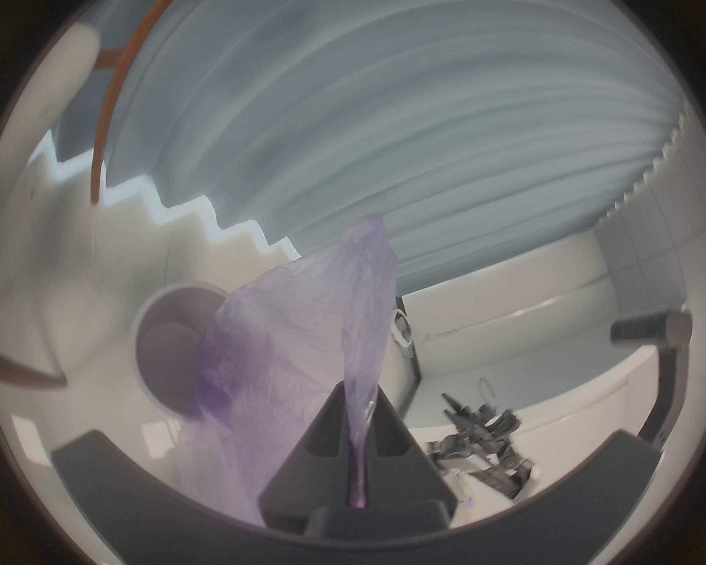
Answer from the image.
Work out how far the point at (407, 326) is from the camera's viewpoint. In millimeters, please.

roughly 2072 millimeters

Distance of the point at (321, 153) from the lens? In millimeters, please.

roughly 398 millimeters

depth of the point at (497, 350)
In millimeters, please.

roughly 1678 millimeters

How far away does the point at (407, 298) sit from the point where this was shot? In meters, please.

roughly 2.253 meters

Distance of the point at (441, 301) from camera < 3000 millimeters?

yes

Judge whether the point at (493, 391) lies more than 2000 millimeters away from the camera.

no

